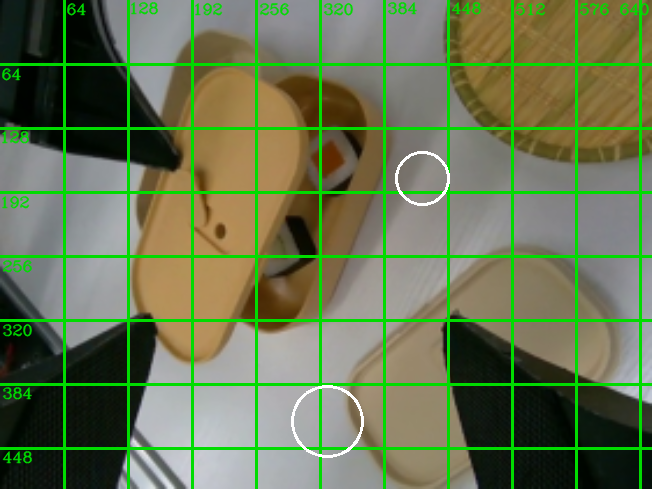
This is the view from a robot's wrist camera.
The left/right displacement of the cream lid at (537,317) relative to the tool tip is 15 centimeters right.
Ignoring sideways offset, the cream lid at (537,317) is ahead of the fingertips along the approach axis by 8 centimeters.
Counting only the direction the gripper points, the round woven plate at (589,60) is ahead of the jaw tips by 19 centimeters.
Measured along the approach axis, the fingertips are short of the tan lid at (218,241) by 12 centimeters.
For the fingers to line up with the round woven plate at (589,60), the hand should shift 17 centimeters right.
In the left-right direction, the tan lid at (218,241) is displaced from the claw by 5 centimeters left.
